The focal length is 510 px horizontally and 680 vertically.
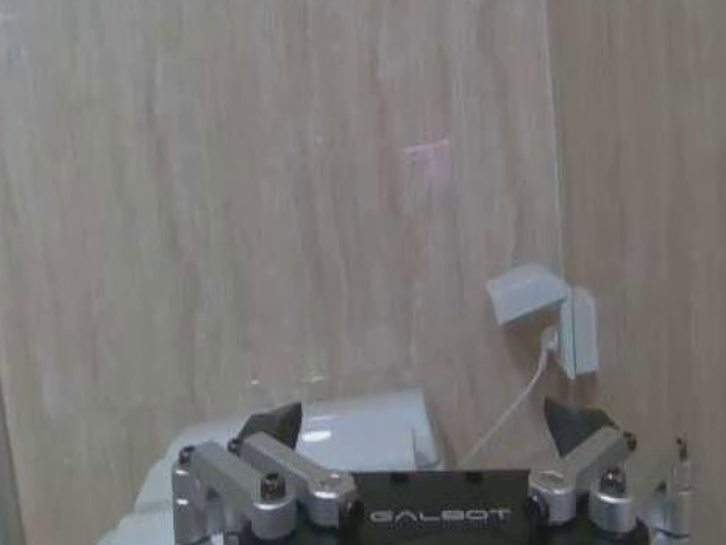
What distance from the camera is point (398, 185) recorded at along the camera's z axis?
890 mm

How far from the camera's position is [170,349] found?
3.106ft

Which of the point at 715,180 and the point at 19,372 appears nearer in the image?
the point at 715,180

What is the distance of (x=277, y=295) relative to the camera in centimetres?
92.5

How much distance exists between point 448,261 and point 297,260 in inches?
10.60

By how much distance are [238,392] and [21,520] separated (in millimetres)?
425

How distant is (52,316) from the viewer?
3.160 ft

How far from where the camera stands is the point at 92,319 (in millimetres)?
956

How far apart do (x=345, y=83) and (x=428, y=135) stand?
161 millimetres

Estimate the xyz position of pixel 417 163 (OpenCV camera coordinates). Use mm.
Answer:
(97, -144, 881)

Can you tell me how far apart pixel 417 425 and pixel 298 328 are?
0.277 m

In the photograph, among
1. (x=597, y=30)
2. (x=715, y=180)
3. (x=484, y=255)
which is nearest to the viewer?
(x=715, y=180)

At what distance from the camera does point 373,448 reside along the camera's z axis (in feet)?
2.245

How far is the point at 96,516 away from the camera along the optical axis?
0.948 meters

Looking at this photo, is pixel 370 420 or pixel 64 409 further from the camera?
pixel 64 409

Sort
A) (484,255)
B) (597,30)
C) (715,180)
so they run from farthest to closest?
(484,255) → (597,30) → (715,180)

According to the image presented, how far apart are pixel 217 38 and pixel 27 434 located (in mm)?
637

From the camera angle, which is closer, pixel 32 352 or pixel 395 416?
pixel 395 416

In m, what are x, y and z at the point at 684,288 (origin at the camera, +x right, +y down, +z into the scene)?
(0.328, 0.012, 0.490)

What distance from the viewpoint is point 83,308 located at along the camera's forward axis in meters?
0.958

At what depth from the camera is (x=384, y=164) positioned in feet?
2.927

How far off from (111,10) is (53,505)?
67.6cm

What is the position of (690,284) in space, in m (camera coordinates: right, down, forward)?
(0.326, 0.009, 0.476)
